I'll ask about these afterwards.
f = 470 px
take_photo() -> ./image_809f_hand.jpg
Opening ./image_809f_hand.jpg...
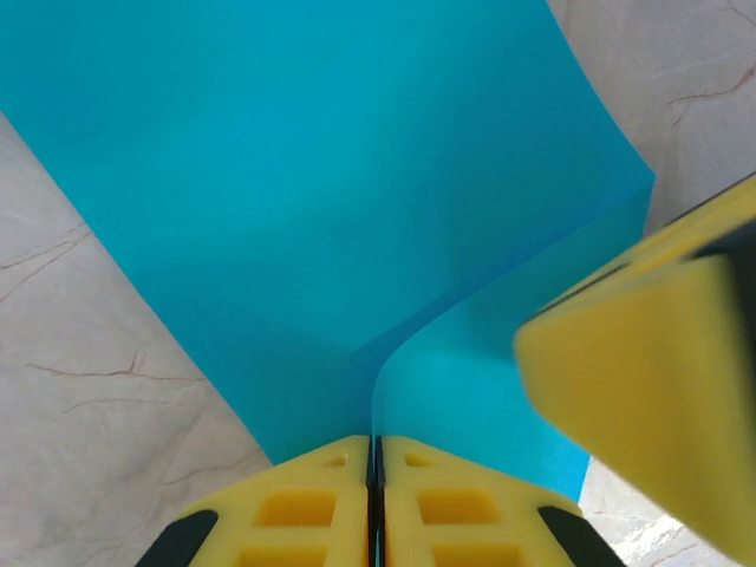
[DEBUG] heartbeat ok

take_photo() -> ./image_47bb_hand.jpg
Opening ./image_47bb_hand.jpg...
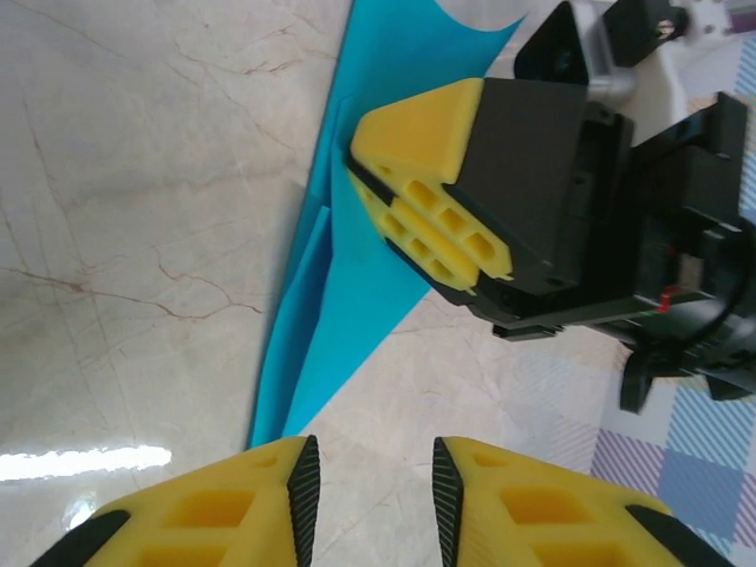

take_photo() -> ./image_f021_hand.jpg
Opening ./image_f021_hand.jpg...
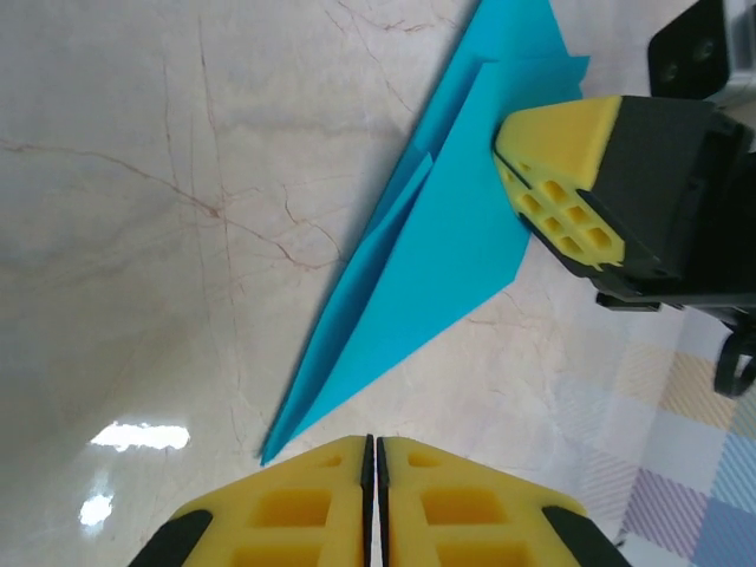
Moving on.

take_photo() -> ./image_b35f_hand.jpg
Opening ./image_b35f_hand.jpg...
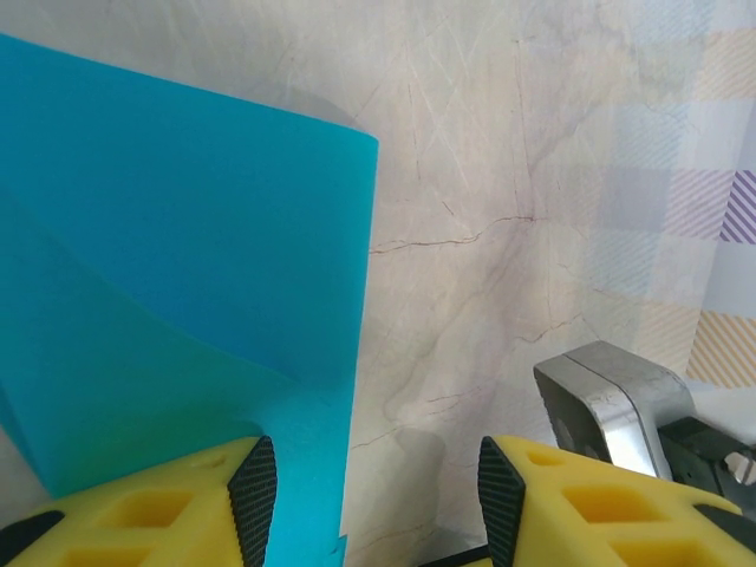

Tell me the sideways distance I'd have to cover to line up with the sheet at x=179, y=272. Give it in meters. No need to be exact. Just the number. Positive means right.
-0.03
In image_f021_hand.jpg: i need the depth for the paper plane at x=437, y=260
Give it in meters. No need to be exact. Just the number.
0.16
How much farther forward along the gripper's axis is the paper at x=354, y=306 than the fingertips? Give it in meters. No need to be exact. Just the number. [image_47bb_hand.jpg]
0.09
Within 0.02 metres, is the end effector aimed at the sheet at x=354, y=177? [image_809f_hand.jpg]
No.
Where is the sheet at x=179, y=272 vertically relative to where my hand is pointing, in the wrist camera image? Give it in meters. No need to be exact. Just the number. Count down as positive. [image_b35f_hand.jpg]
-0.04
